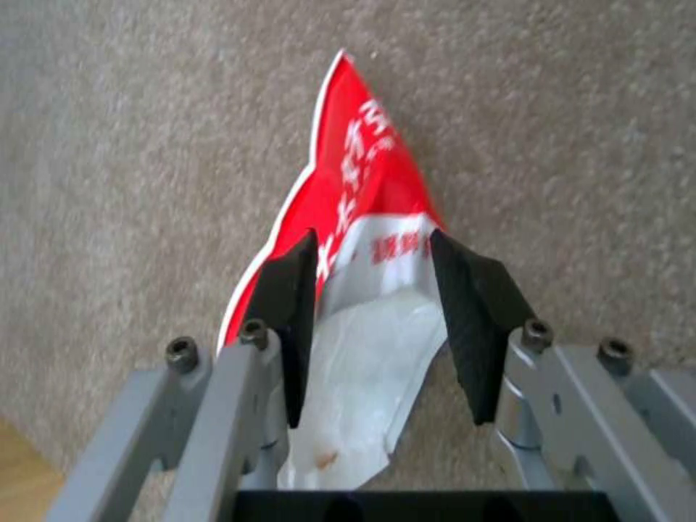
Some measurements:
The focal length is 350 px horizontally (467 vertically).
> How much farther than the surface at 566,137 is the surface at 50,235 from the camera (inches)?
8.8 inches.
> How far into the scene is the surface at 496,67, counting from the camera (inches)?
6.9 inches.
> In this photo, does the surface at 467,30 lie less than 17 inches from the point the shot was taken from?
Yes.
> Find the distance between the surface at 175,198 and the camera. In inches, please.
11.3 inches.
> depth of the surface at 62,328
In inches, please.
14.1 inches.
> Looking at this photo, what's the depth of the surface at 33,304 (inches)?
15.3 inches.
